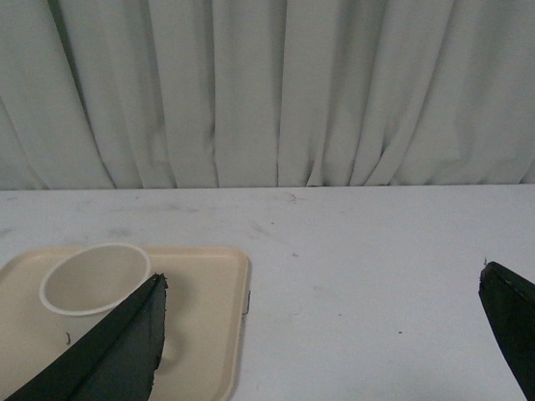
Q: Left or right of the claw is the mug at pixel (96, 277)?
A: Left.
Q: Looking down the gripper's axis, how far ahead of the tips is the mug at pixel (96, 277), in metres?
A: 0.220 metres.
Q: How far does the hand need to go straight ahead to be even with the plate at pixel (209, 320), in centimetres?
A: 21.3 centimetres.
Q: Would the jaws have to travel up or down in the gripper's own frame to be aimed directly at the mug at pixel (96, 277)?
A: Down.
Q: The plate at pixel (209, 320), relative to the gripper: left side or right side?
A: Left.
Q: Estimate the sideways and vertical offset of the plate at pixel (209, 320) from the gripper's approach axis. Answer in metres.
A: Left by 0.082 metres, down by 0.260 metres.
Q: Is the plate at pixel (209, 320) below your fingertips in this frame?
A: Yes.
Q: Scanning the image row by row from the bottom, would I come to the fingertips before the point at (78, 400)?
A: No.
